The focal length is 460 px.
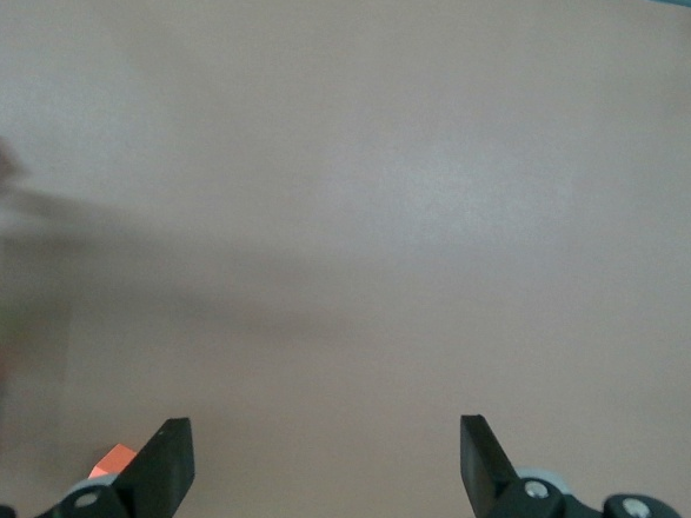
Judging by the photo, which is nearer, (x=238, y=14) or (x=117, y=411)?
(x=238, y=14)

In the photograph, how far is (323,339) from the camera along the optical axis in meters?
0.63

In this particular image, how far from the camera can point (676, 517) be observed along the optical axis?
0.306ft

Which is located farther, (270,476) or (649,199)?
(270,476)

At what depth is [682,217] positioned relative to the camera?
589mm

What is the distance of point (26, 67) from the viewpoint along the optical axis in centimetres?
61.2

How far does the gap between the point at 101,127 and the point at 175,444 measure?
0.60 metres

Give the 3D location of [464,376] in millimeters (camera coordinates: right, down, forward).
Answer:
(165, 162, 626)

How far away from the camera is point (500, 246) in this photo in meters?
0.61

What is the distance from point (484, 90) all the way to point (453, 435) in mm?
471

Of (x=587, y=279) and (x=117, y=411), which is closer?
(x=587, y=279)

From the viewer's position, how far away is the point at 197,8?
1.943 feet

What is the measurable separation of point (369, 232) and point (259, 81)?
0.24m

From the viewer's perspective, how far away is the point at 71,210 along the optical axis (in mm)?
630

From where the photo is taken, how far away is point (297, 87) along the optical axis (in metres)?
0.60

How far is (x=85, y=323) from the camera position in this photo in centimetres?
64.4

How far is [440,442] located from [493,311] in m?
0.20

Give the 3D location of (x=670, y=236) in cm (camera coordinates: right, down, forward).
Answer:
(43.6, -3.1, 59.3)

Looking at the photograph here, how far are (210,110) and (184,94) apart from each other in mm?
40

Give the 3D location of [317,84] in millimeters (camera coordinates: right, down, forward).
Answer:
(-37, -229, 595)

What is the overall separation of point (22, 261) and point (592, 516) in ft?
2.43
